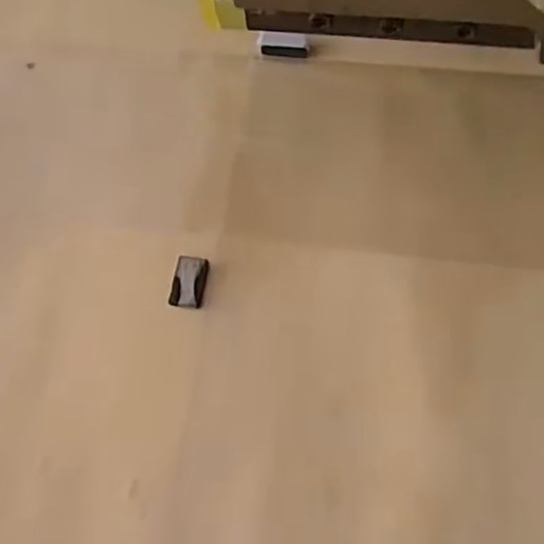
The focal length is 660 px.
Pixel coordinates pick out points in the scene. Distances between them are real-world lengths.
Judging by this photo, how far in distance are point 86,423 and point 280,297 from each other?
94 millimetres

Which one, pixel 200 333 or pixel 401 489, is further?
pixel 200 333

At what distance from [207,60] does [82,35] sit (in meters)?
0.073

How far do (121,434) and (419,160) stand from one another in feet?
0.583

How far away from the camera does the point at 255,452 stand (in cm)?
26.9

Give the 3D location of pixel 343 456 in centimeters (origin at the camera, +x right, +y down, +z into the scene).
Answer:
(2.8, 7.2, 26.5)

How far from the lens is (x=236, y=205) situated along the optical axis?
0.310 m

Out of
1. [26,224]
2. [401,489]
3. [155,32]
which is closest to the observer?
[401,489]

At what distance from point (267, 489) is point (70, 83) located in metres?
0.227

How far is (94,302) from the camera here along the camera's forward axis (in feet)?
0.990

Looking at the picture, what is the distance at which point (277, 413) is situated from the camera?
0.272 metres

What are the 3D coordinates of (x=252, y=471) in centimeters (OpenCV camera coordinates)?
(-0.7, 7.7, 26.7)

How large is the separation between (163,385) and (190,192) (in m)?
0.092

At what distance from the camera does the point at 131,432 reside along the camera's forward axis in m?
0.281

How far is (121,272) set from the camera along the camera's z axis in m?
0.304

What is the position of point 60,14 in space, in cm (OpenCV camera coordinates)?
(-11.8, -14.4, 36.8)

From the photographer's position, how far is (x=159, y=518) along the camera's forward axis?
0.876 ft

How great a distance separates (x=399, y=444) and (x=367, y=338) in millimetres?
44

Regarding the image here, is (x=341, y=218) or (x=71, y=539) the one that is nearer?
(x=71, y=539)

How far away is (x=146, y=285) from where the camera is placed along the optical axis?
29.8 centimetres

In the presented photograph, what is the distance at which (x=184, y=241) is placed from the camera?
0.304 metres

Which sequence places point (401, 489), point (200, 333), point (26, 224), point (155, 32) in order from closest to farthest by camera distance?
1. point (401, 489)
2. point (200, 333)
3. point (26, 224)
4. point (155, 32)

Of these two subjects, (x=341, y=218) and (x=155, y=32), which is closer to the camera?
(x=341, y=218)
